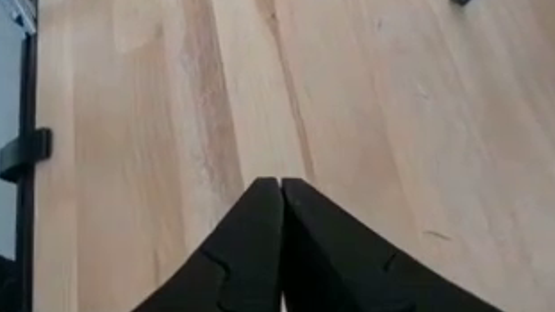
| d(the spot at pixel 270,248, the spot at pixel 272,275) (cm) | 0.7 |
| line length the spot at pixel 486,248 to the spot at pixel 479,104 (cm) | 7.5 |
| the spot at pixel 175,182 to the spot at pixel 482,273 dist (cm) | 19.6 |
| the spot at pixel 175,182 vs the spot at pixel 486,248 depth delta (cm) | 9.4 |
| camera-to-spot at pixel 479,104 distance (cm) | 31.6 |
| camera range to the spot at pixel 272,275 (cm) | 7.0 |
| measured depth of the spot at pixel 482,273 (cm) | 29.3 |
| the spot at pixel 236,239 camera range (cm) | 7.9 |
